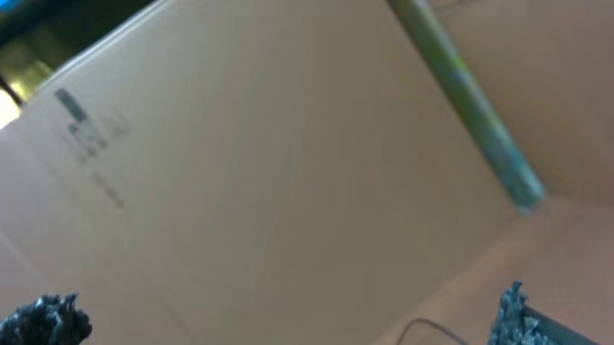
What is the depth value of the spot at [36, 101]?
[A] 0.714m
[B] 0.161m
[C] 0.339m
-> A
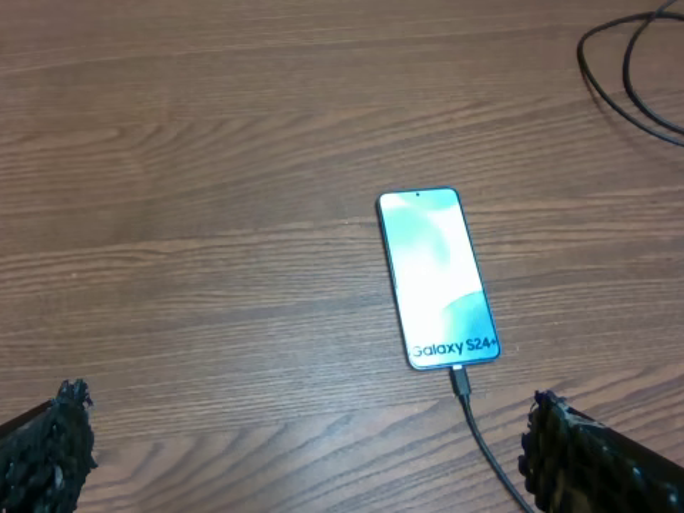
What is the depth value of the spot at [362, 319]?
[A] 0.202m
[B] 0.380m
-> B
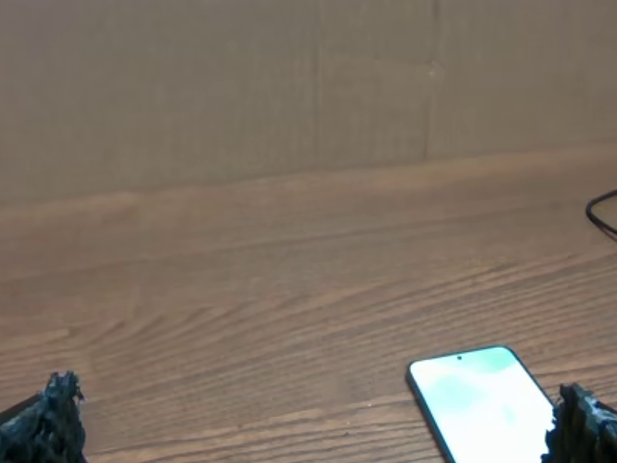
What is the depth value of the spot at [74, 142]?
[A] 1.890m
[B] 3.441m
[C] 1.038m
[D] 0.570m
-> D
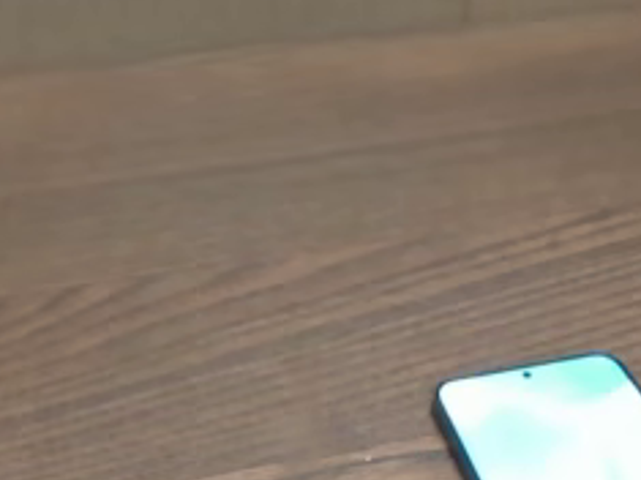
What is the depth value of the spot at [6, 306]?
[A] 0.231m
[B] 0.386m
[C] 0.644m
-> B
